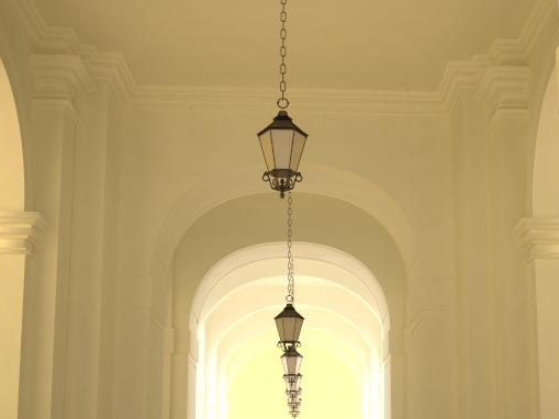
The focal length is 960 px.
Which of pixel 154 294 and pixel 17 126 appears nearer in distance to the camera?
pixel 17 126

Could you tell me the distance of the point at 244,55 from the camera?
490 inches

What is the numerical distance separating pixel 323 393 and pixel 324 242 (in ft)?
72.8

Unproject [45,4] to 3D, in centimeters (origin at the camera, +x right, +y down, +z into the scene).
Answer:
(-257, -224, 1137)

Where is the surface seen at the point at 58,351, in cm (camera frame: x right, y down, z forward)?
(-250, 163, 1114)

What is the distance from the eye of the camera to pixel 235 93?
44.1 ft

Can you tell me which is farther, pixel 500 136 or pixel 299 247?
pixel 299 247

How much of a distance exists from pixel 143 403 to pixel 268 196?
6.24m

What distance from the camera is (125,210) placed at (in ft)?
43.2

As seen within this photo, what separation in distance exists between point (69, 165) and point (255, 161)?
8.51 feet

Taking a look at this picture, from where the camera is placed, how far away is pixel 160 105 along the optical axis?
44.3ft

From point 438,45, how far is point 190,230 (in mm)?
7176

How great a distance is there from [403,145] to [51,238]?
4.93 meters

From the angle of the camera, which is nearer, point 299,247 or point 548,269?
point 548,269

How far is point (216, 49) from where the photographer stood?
12325mm

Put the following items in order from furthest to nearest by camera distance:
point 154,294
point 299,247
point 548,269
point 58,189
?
point 299,247, point 154,294, point 58,189, point 548,269

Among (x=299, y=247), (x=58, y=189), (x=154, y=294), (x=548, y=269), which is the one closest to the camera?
(x=548, y=269)

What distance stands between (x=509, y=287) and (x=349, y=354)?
75.8 ft

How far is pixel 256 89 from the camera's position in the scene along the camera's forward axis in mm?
13393

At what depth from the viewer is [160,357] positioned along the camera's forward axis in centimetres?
1379

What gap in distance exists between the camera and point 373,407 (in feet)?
96.4

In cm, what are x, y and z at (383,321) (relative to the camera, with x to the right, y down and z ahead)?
(202, 218, 1851)

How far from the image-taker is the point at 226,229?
1774cm
